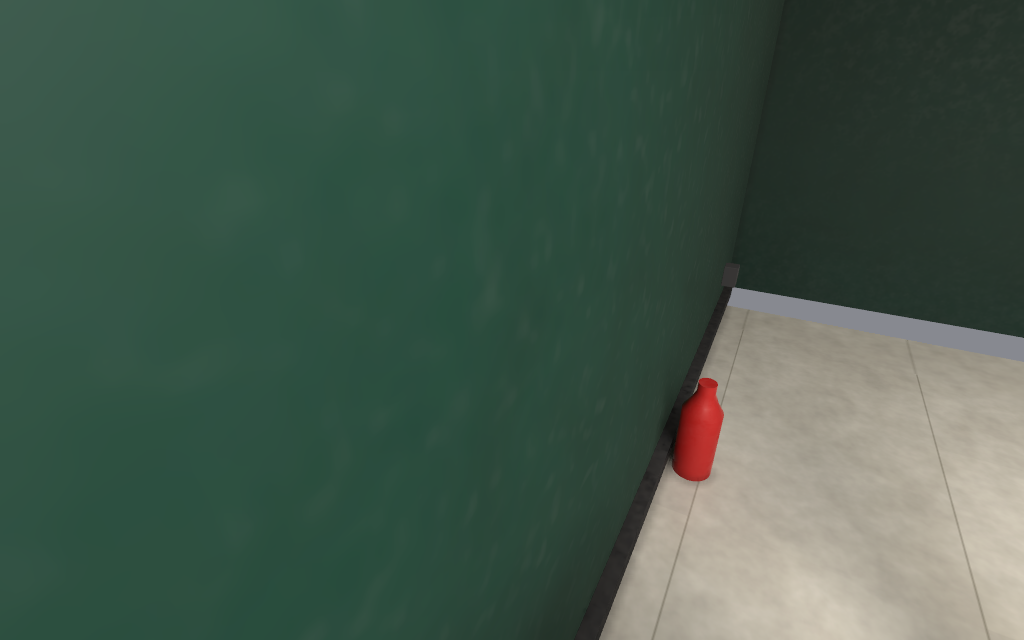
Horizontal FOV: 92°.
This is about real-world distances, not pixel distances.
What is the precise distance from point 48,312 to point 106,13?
14.7 centimetres

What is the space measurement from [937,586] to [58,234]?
2631mm

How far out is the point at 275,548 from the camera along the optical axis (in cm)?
40.3

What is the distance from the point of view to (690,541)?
2036 millimetres

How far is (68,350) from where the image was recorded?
9.92 inches

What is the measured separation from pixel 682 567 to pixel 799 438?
1089 mm

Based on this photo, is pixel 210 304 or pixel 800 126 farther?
pixel 800 126

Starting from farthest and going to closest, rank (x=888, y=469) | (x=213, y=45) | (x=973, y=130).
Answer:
1. (x=973, y=130)
2. (x=888, y=469)
3. (x=213, y=45)

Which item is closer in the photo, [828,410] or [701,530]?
[701,530]

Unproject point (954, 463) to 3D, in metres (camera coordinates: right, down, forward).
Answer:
(2.133, 0.692, 2.383)

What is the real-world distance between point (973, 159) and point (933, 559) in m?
2.604

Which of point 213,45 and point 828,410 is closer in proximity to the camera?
point 213,45

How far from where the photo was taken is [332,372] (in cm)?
41.6

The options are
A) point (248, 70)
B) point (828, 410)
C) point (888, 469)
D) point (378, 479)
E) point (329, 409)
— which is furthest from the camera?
point (828, 410)

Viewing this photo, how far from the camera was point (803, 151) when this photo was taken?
353.8cm

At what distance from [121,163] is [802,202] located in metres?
4.231

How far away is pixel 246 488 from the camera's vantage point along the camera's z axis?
0.365m

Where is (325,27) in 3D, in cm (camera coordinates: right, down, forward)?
(-12.8, -20.1, 34.0)

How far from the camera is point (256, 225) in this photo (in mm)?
327

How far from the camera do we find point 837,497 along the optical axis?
2.218 meters

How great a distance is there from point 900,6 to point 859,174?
993mm

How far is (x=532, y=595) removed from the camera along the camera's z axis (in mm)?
1085

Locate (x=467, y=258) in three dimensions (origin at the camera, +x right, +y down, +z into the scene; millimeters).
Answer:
(-50, -70, 561)
